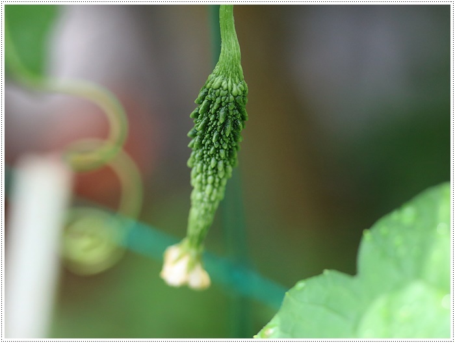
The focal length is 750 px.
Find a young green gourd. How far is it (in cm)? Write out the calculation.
Position in the image: (211, 154)
Edge pixels: (184, 283), (233, 6)
Apparent size = √((233 − 184)² + (283 − 6)²) = 281 px
Physical size ≈ 5.9 cm
Distance = focal length × physical size / apparent size = 750 × 5.9 / 281 = 15.7 cm
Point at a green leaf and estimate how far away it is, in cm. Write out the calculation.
Position in the image: (381, 282)
Edge pixels: (257, 337), (448, 238)
Apparent size = √((448 − 257)² + (337 − 238)²) = 215 px
Physical size ≈ 4.6 cm
Distance = focal length × physical size / apparent size = 750 × 4.6 / 215 = 16.0 cm
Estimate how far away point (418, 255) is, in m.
0.159
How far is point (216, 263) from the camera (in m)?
0.207
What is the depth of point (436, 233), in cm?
16.0
